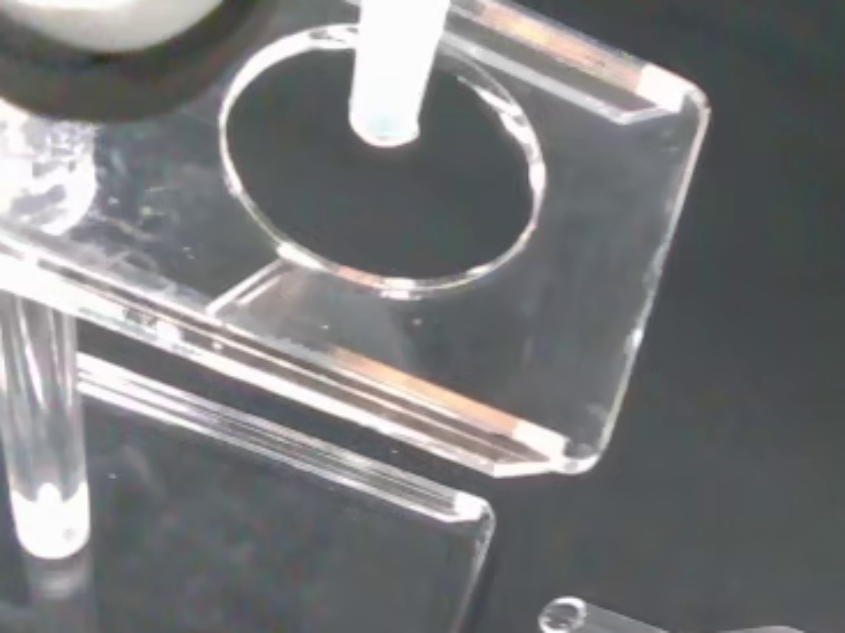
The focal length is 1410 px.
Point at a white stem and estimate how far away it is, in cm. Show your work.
Position in the image: (391, 33)
Endpoints: (358, 29), (440, 41)
Size in pixels = sqrt((440 - 358)^2 + (41 - 29)^2) = 83 px
True size ≈ 1.1 cm
Distance from the camera = focal length * true size / size in pixels = 1410 * 1.1 / 83 = 18.7 cm
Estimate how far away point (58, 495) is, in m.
0.313
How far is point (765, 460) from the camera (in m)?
0.414
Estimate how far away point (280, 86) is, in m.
0.198
